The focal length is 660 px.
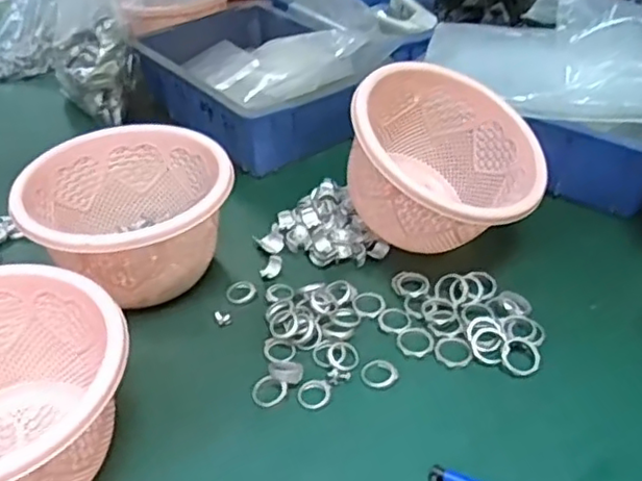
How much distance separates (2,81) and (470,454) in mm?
699

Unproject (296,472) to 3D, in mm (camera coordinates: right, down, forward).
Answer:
(-14, 132, 376)

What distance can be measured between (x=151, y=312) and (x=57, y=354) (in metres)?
0.084

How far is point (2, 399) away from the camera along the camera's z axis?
16.31 inches

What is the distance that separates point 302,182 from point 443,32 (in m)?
0.190

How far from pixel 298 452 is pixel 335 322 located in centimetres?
10.1

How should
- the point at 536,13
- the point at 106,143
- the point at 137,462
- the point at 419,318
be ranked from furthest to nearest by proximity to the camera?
the point at 536,13, the point at 106,143, the point at 419,318, the point at 137,462

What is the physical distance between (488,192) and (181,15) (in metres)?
0.430

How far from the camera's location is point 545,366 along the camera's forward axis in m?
0.429

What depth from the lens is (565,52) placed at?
55.6 cm

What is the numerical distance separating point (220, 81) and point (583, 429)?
47.0 centimetres

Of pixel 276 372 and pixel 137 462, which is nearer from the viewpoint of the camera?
pixel 137 462

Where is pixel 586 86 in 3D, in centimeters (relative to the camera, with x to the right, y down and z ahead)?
(21.5, -12.5, 54.2)

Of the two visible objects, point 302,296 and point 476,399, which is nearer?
point 476,399

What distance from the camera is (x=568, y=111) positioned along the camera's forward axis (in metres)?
0.534

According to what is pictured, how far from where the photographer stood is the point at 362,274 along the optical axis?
0.508 meters

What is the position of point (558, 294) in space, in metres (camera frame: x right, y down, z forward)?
(0.174, 0.039, 0.491)

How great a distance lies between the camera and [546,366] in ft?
1.408

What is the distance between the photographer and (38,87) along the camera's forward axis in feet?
2.563

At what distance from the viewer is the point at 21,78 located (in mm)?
799

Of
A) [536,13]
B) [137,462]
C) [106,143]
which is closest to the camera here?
[137,462]

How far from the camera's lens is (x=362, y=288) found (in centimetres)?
49.2

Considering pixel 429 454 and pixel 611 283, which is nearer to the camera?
pixel 429 454
